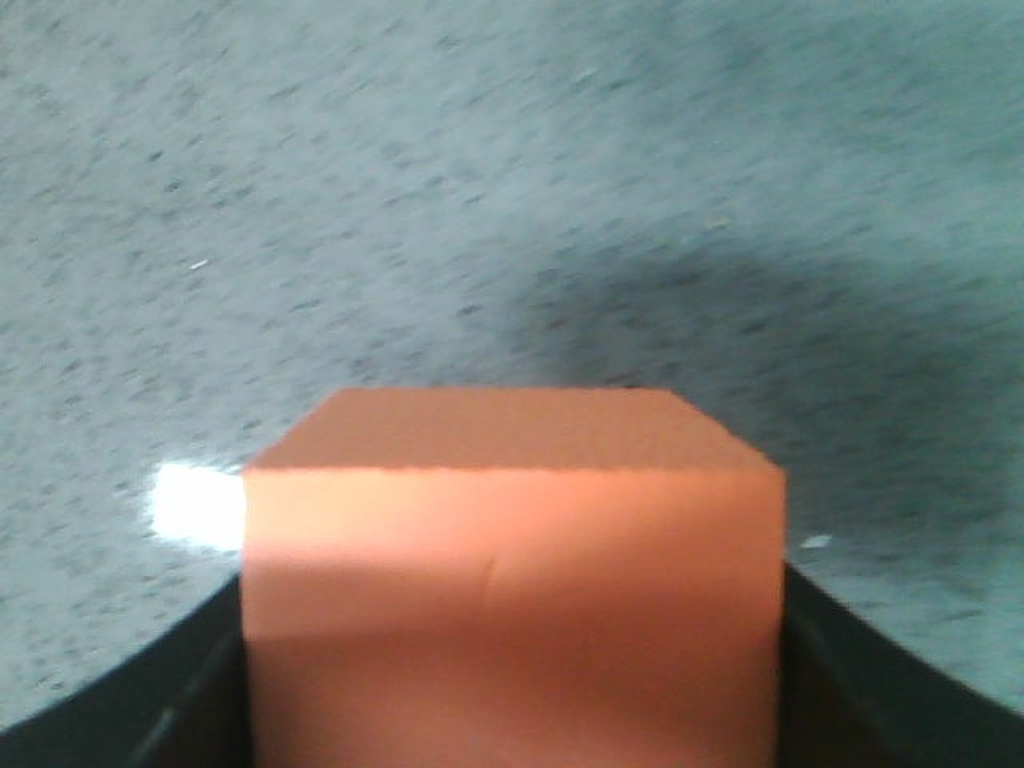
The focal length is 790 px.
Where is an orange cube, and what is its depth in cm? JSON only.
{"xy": [496, 576], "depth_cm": 8.6}
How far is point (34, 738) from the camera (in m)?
0.065
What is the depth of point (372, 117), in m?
0.213
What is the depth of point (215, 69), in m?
0.216
